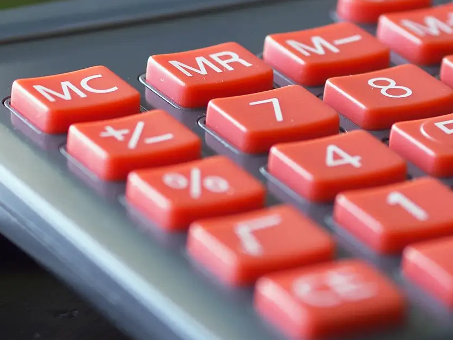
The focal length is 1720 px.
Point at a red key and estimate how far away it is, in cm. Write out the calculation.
Pixel: (329, 301)
Edges: (254, 301), (405, 301)
Span in pixels = 405 - 254 = 151 px
True span ≈ 1.5 cm
Distance = focal length × true span / span in pixels = 1720 × 1.5 / 151 = 17.1 cm
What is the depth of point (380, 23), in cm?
22.5
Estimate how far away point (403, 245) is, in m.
0.177
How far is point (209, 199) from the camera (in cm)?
18.2
